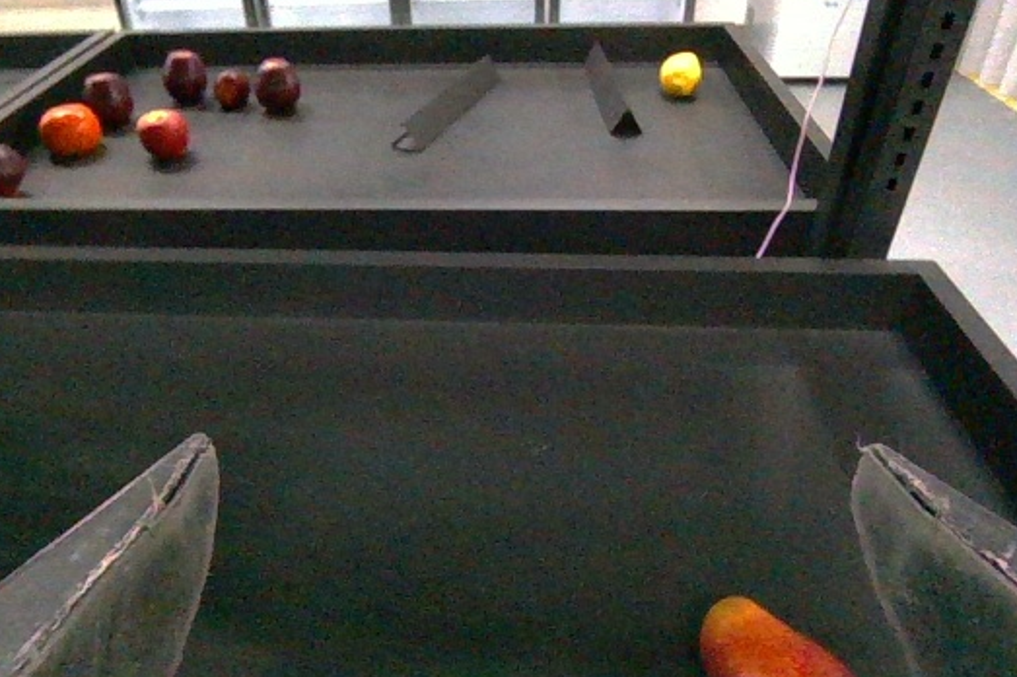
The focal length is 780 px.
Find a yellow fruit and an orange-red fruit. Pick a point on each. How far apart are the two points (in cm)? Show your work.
Yellow fruit: at (681, 74), depth ~ 130.2 cm
Orange-red fruit: at (788, 676), depth ~ 44.9 cm
Gap in the image plane ~ 61.8 cm
Depth gap = 130.2 - 44.9 = 85.3 cm
Total distance = sqrt(gap in the image plane**2 + depth gap**2) = sqrt(61.8**2 + 85.3**2) = 105.3 cm
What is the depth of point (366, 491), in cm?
63.0
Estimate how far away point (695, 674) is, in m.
0.49
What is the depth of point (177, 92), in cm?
134.6
